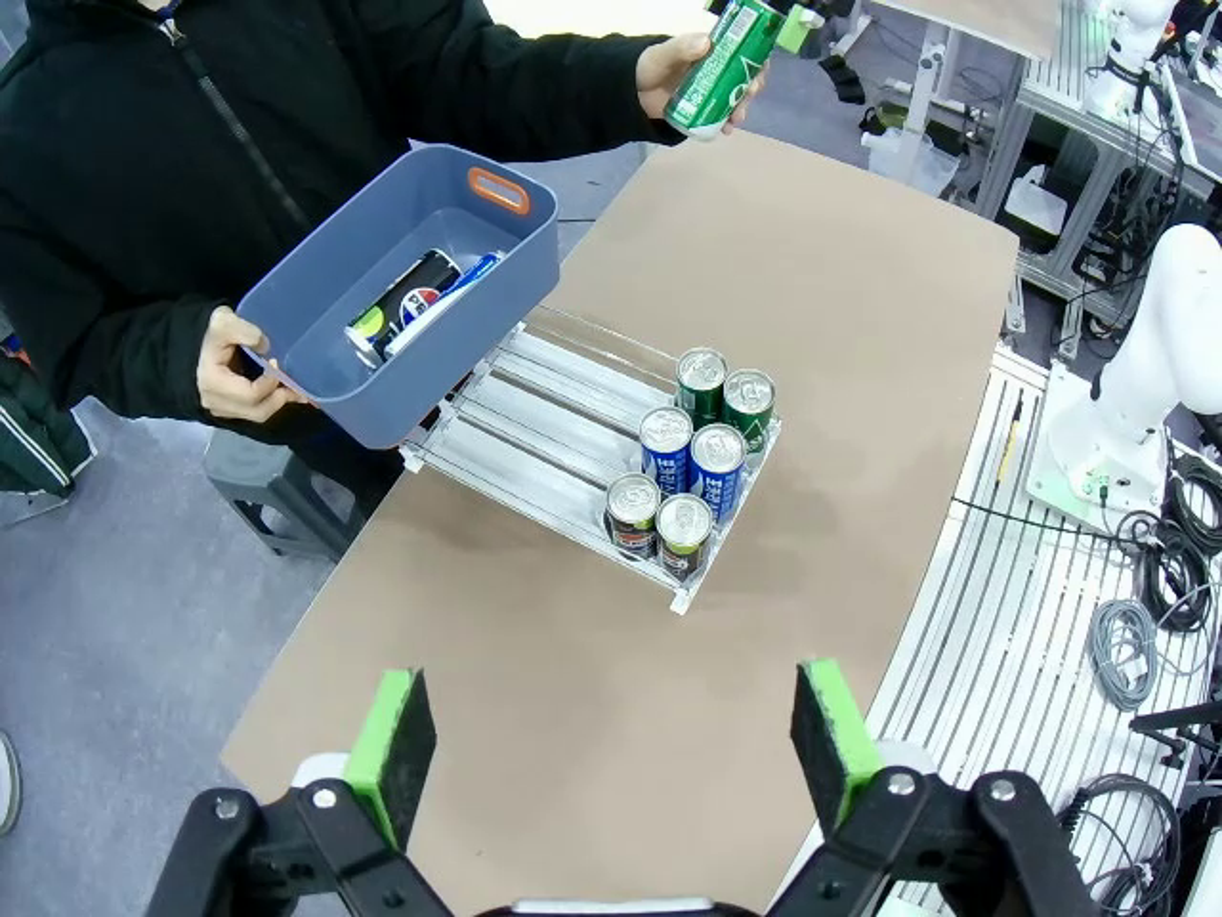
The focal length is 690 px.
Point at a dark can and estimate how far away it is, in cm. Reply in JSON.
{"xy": [684, 516], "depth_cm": 62.3}
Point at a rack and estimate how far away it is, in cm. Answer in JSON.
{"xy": [537, 430], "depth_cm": 81.7}
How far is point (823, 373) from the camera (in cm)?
82.4
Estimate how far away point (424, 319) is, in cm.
56.5
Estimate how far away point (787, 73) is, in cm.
258.7
